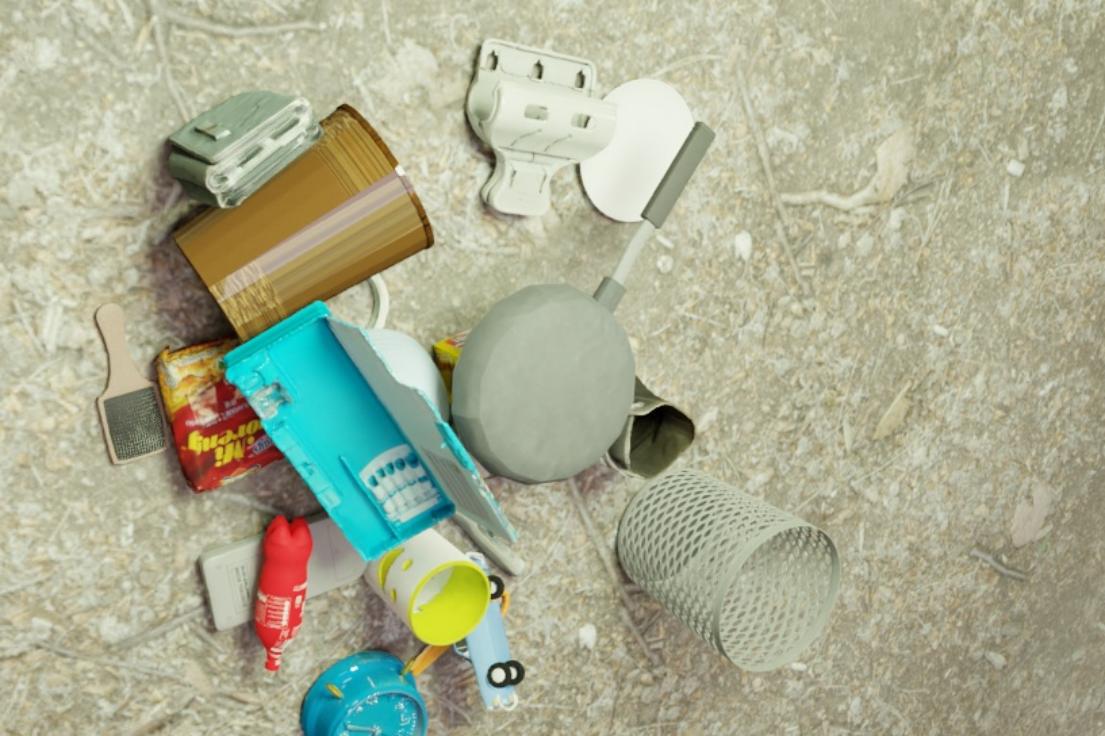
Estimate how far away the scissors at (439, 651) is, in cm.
124.1
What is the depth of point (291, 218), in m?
0.91
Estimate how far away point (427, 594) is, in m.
1.10
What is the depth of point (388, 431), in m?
0.94
